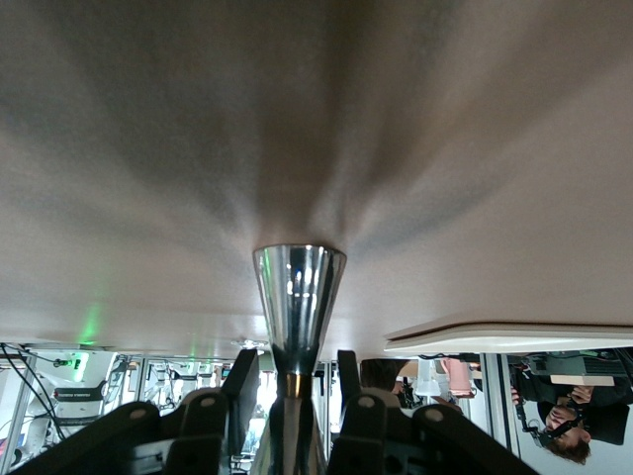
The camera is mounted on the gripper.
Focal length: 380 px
Question: Between the spot at pixel 253,119 and the spot at pixel 280,312, what's closest to the camera?
Answer: spot at pixel 253,119

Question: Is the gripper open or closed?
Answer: The gripper is open, with its two fingers spread apart.

Question: Give me the range from the camera to the shiny metal cup near 298,288. Use mm. Leave out the unit.
Answer: 150

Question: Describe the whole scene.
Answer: The view is upside down, with a plain pale tabletop filling the upper part and a shiny hourglass-shaped metal measuring cup between two black gripper fingers. A white dish or tray edge shows on the right. Behind is a busy lab-like room with equipment, cables, a green light and a person at the lower right.

Question: When you look at this photo, can you tell me which of the two, the spot at pixel 468,216 or the spot at pixel 289,372, is positioned farther away from the camera that took it?
Answer: spot at pixel 289,372

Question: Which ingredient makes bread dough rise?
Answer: Yeast

Question: Can you tell how far the spot at pixel 412,159 is from the camera? Use mm. Leave out the unit.
Answer: 86

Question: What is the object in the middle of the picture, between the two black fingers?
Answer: A shiny metal double-ended jigger

